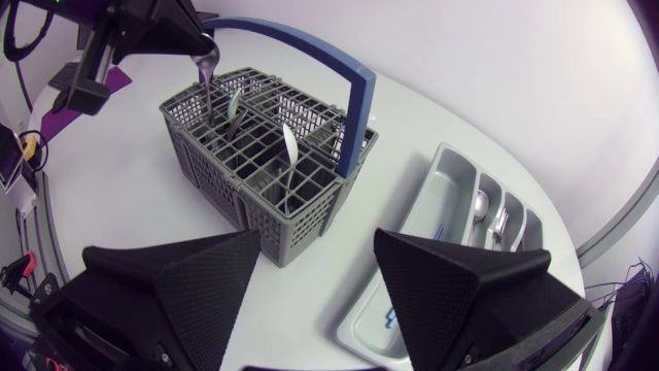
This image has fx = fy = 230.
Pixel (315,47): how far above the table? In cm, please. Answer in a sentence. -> Its height is 21.4 cm.
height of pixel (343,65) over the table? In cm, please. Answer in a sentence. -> It's 21.0 cm up.
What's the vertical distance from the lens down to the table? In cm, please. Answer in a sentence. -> The camera is at 26.4 cm.
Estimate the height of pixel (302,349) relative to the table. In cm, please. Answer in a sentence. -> Its height is 0.0 cm.
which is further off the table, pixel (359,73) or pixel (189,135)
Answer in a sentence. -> Pixel (359,73) is higher.
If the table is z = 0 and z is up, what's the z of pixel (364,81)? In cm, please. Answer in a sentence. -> It's 20.6 cm up.
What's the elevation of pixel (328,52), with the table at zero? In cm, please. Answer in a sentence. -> Its height is 21.4 cm.
